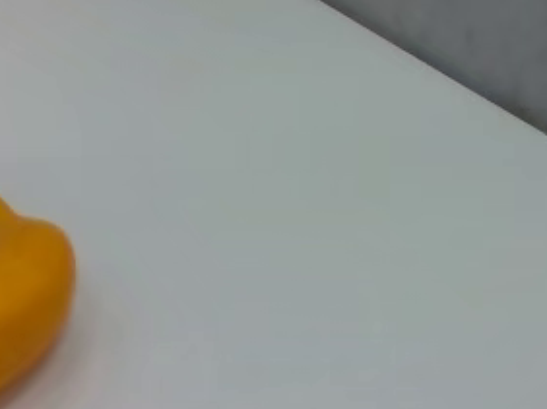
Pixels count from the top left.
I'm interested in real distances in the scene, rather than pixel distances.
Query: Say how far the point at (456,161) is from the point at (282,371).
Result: They're about 22.5 cm apart.
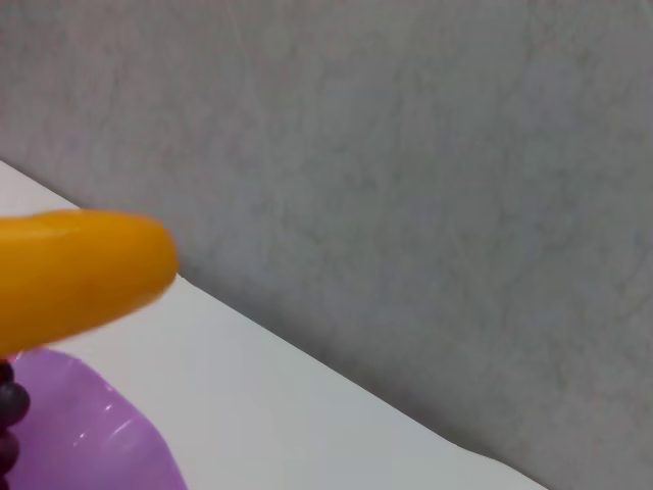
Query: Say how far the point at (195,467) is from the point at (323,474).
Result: They're about 9.1 cm apart.
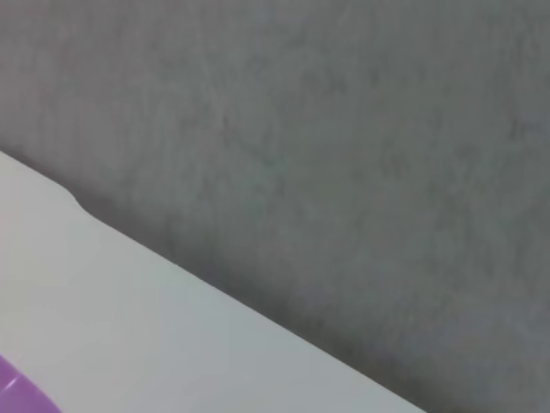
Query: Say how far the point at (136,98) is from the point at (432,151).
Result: They're about 24.6 cm apart.
